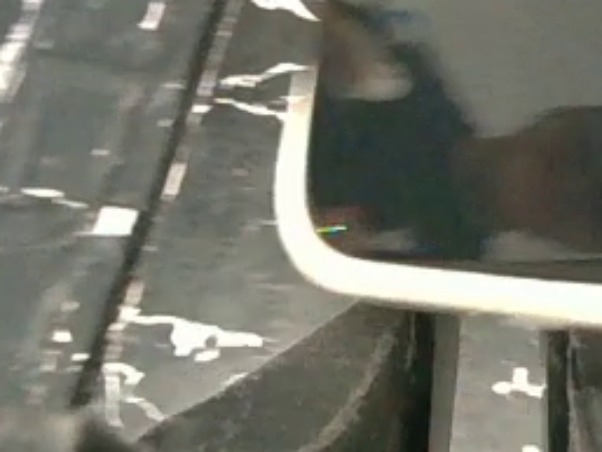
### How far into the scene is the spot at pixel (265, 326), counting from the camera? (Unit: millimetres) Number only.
344

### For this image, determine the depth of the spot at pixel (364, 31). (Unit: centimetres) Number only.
10.4

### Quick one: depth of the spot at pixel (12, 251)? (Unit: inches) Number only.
14.7

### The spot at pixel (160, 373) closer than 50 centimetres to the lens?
yes

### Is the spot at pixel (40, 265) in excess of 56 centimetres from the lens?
no

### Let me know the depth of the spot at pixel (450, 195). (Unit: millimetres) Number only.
93

